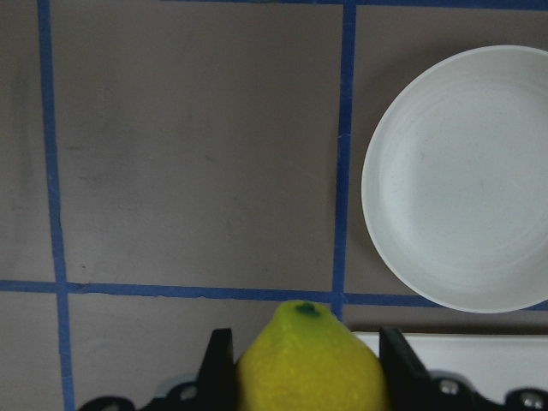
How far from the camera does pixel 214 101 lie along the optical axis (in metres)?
0.314

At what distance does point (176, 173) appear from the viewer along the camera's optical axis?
32.5 cm

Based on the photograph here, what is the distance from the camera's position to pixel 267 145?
31.8 cm

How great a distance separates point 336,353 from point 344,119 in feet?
0.721

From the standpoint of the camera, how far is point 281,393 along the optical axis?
120mm

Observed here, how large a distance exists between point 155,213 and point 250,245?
0.083 metres

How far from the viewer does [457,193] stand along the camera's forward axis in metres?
0.317

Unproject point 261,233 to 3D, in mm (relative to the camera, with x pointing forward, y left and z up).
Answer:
(330, 12, -23)

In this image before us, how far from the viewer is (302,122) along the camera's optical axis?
314 millimetres

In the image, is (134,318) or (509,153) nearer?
(509,153)

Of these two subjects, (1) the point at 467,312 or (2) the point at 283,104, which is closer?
(2) the point at 283,104

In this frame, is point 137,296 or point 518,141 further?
point 137,296

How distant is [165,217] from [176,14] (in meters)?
0.159

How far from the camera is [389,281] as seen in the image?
33.4 cm

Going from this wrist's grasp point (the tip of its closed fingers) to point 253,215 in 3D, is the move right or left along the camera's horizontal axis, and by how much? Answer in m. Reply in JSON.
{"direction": "left", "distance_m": 0.031}

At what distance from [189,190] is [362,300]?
172mm

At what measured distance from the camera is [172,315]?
0.345m

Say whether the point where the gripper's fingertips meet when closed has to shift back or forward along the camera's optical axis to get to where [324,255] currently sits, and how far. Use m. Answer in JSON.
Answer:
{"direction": "forward", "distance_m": 0.172}

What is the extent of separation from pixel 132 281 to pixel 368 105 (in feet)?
0.799

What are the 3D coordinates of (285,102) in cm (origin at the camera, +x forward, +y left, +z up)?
(31.2, -0.8, 8.1)

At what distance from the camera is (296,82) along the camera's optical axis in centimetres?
31.0

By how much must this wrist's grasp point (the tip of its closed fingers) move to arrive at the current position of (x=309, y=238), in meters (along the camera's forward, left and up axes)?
(0.170, -0.016, 0.030)

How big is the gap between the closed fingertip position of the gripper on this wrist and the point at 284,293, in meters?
0.179

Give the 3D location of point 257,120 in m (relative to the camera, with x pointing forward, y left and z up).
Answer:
(0.315, 0.015, 0.068)

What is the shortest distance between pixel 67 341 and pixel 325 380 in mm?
312
